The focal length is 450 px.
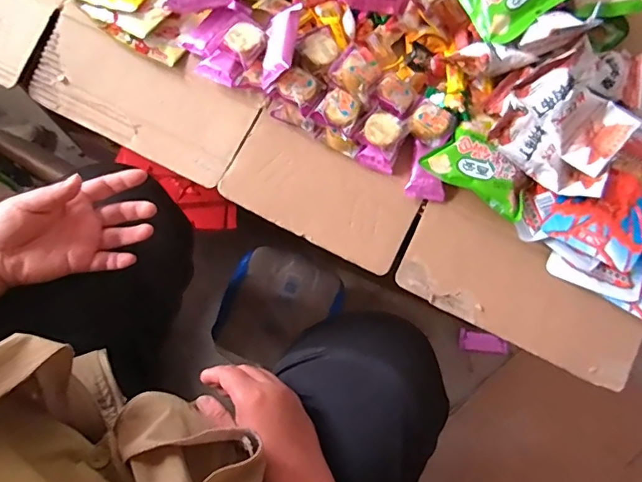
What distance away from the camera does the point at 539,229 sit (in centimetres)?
49.3

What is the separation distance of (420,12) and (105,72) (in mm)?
397

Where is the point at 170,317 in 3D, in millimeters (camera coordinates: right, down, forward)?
(-186, 96, 583)

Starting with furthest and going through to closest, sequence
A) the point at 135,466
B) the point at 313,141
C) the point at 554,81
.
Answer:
1. the point at 313,141
2. the point at 554,81
3. the point at 135,466

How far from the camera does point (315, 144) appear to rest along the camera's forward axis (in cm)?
54.2

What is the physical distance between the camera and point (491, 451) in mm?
826

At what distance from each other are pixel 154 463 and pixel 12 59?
1.758 ft

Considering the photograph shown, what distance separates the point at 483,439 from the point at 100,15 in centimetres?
90.5

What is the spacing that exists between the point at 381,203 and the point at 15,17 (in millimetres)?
509

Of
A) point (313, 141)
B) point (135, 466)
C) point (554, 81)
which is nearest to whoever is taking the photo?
point (135, 466)

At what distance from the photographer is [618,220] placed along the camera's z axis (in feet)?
1.528

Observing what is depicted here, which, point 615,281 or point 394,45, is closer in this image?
point 615,281

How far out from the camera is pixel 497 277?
1.649 feet

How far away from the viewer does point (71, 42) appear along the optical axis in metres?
0.584

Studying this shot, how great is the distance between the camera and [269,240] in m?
0.941

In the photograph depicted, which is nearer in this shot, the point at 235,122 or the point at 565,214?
the point at 565,214

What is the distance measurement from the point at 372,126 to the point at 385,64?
0.326 ft

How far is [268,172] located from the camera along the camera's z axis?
54.0 centimetres

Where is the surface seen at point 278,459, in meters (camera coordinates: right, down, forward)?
(-0.034, 0.179, 0.376)

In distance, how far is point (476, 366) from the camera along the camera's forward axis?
35.66 inches

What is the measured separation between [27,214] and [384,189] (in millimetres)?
360

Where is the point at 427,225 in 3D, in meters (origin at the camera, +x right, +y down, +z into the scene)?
(0.125, -0.018, 0.520)
